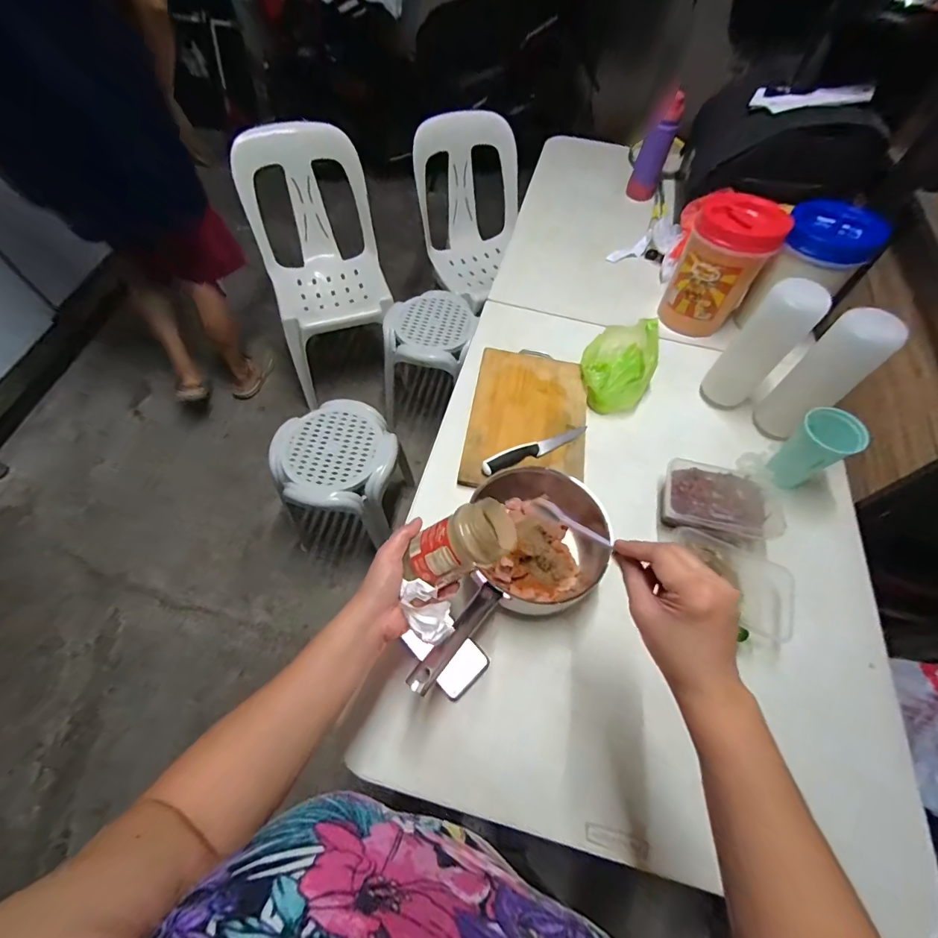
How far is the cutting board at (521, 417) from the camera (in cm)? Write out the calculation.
Edges: (483, 353), (483, 481)
Actual size ≈ 24.2 cm
Size in the image = 481 - 353 = 128 px
Focal length ≈ 420 px
Depth = focal length × actual size / size in the image = 420 × 24.2 / 128 = 79.4 cm
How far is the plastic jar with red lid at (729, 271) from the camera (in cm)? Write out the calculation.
Edges: (759, 197), (665, 327)
Actual size ≈ 34.1 cm
Size in the image = √((759 - 665)² + (327 - 197)²) = 160 px
Depth = focal length × actual size / size in the image = 420 × 34.1 / 160 = 89.5 cm
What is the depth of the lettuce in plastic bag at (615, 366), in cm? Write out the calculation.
Edges: (618, 325), (618, 414)
Actual size ≈ 17.7 cm
Size in the image = 414 - 325 = 89 px
Depth = focal length × actual size / size in the image = 420 × 17.7 / 89 = 83.5 cm
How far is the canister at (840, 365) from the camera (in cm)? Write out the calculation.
Edges: (757, 429), (892, 313)
Actual size ≈ 29.0 cm
Size in the image = √((892 - 757)² + (429 - 313)²) = 178 px
Depth = focal length × actual size / size in the image = 420 × 29.0 / 178 = 68.4 cm
